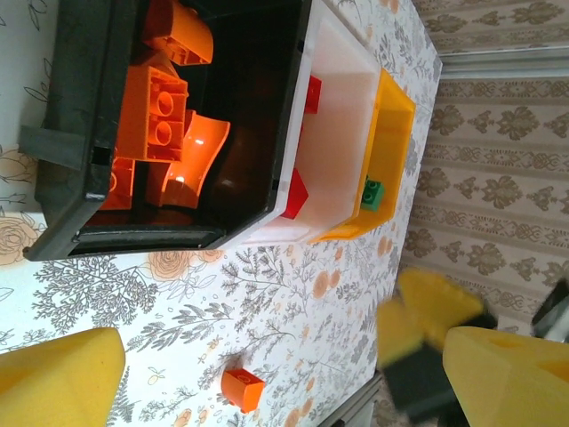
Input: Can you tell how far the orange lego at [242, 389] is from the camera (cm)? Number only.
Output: 33.3
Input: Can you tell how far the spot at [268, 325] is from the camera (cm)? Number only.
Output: 39.4
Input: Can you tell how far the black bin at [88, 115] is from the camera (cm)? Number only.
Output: 13.2
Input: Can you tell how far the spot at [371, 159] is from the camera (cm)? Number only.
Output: 43.6
